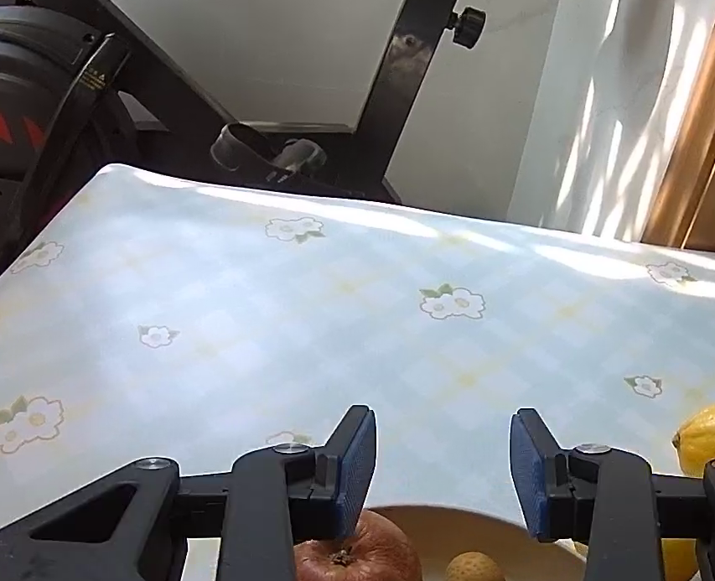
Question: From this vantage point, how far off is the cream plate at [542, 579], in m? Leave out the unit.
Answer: 0.249

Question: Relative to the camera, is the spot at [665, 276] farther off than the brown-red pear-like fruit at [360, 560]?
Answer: Yep

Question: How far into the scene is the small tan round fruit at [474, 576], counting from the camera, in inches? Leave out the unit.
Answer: 9.4

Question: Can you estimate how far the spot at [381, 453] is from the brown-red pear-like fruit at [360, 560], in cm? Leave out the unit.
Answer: 11.4

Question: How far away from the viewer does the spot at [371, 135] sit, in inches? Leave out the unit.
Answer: 33.0

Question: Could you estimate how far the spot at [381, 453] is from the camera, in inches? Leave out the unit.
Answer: 12.7

